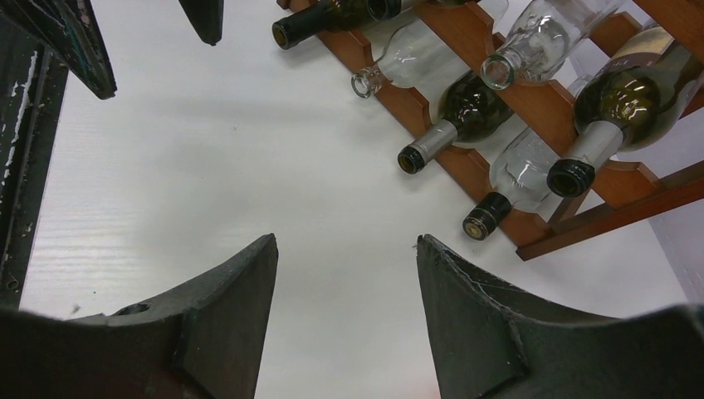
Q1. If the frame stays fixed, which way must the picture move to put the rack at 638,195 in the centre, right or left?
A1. Left.

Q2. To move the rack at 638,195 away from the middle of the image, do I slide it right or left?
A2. Right.

